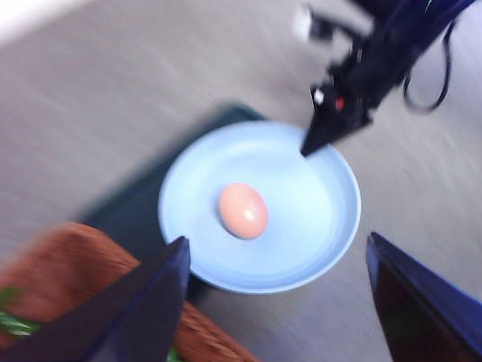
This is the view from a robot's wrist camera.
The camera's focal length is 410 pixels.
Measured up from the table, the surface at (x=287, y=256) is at 5 centimetres.
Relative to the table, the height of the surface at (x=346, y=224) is 6 centimetres.
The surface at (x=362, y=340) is 0 centimetres above the table.
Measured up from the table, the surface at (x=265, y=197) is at 5 centimetres.
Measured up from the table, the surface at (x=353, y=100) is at 14 centimetres.
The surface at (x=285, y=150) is 5 centimetres above the table.
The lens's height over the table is 42 centimetres.
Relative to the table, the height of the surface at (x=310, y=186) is 5 centimetres.
